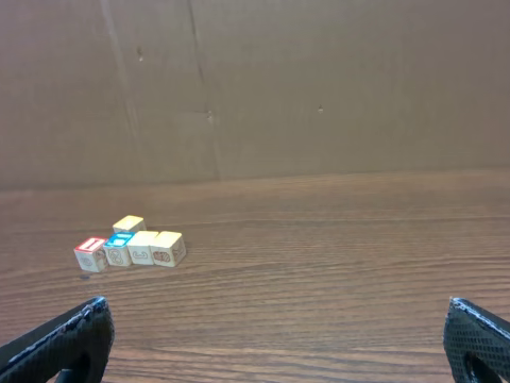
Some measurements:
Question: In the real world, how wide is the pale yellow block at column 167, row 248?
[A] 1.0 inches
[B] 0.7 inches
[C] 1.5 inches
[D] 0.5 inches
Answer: C

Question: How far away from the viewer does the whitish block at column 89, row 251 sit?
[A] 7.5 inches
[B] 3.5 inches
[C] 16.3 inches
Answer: C

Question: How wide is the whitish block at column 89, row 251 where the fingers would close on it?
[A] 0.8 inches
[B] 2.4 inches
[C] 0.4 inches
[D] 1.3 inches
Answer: D

